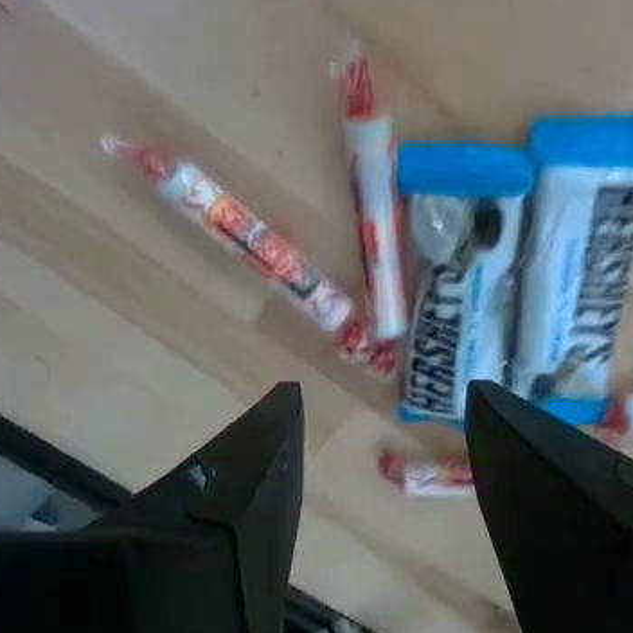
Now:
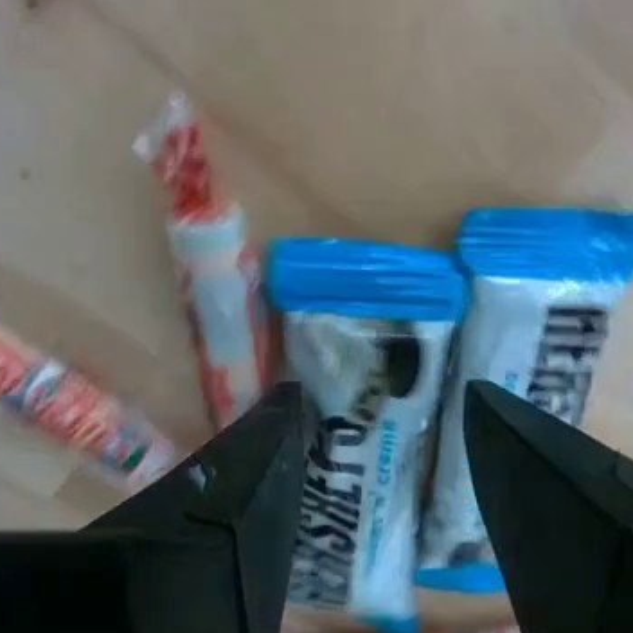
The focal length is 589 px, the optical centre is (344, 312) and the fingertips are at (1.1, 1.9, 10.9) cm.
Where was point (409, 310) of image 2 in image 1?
[494, 190]
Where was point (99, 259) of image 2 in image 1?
[296, 148]
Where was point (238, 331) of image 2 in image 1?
[384, 197]
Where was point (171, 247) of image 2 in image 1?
[345, 137]
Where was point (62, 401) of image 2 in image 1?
[268, 244]
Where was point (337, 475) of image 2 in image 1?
[443, 306]
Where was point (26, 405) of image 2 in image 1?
[249, 243]
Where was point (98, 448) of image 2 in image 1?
[289, 277]
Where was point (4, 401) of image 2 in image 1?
[235, 241]
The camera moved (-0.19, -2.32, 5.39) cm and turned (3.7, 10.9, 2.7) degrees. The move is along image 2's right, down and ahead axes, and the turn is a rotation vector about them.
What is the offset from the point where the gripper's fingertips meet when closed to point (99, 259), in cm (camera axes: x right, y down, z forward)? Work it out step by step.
In image 1: (296, 148)
Lens distortion: small
Without the rotation = (296, 148) rotated by (-3.7, -10.9, -2.7) degrees = (175, 189)
Disparity in x = 175 − 99 = 76 px
Pixels from centre = 175 − 344 = -169 px
Depth = (focal length × move right − pixels from centre × move ahead) ÷ disparity = (589 × (-0.19) − (-169) × 5.39) ÷ 76 = (-111.91 − (-910.91)) ÷ 76 = 799 ÷ 76 = 10.5 cm
Right of the camera = (x − centre x) × depth ÷ focal length = (99 − 344) × 10.5 ÷ 589 = -4.4 cm
Down from the camera = (y − centre y) × depth ÷ focal length = (259 − 312) × 10.5 ÷ 589 = -0.9 cm
Offset = (right, down, depth) − fingertips = (-4.4, -0.9, 10.5) − (1.1, 1.9, 10.9) = (-5.5, -2.8, -0.4) cm
Between the fingers? no
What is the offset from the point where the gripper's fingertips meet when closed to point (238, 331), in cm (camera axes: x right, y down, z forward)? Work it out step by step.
In image 1: (384, 197)
Lens distortion: small
Without the rotation = (384, 197) rotated by (-3.7, -10.9, -2.7) degrees = (267, 236)
Disparity in y = 236 − 331 = -95 px
Pixels from centre = 236 − 312 = -76 px
Depth = (focal length × move down − pixels from centre × move ahead) ÷ disparity = (589 × (-2.32) − (-76) × 5.39) ÷ (-95) = (-1366.48 − (-409.64)) ÷ (-95) = -956.84 ÷ (-95) = 10.1 cm
Right of the camera = (x − centre x) × depth ÷ focal length = (238 − 344) × 10.1 ÷ 589 = -1.8 cm
Down from the camera = (y − centre y) × depth ÷ focal length = (331 − 312) × 10.1 ÷ 589 = 0.3 cm
Offset = (right, down, depth) − fingertips = (-1.8, 0.3, 10.1) − (1.1, 1.9, 10.9) = (-2.9, -1.6, -0.8) cm
Between the fingers? maybe
